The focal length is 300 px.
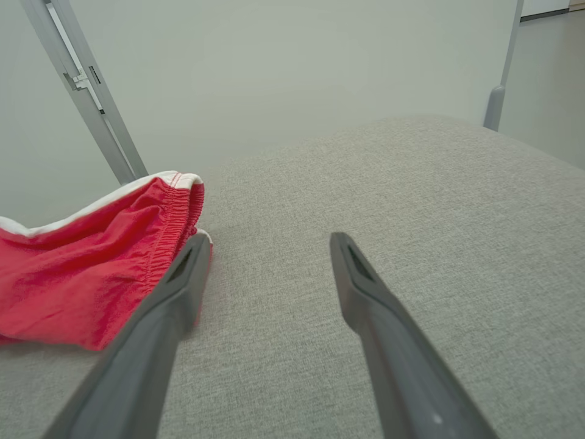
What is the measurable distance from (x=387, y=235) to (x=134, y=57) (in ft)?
2.028

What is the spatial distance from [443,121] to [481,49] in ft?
1.700

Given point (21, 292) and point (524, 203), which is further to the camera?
point (524, 203)

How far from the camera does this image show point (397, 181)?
12.17 inches

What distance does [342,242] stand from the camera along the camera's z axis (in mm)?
102

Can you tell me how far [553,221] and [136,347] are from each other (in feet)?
0.980

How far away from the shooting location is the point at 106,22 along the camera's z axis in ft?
1.734

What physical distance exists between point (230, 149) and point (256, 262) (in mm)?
555

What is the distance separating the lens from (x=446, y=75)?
2.594ft

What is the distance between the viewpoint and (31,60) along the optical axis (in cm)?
52.2

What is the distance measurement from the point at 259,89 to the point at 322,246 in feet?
1.791

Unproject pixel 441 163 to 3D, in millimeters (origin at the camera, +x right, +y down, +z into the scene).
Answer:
(154, -58, 329)

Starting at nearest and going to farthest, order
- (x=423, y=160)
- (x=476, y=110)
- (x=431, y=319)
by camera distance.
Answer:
1. (x=431, y=319)
2. (x=423, y=160)
3. (x=476, y=110)

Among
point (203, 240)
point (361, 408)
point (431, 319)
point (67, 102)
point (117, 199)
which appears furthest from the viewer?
point (67, 102)

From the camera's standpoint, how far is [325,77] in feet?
2.311

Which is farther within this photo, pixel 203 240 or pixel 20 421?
pixel 20 421

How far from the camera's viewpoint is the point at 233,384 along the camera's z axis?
167mm

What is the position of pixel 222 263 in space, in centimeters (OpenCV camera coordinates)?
(-5.7, 3.6, 24.0)

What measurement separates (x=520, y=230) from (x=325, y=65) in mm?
581

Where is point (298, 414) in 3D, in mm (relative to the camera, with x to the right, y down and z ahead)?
(3, 101, 155)

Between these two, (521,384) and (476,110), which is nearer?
(521,384)

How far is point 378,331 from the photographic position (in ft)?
0.241

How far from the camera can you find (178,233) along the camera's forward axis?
20.4 centimetres
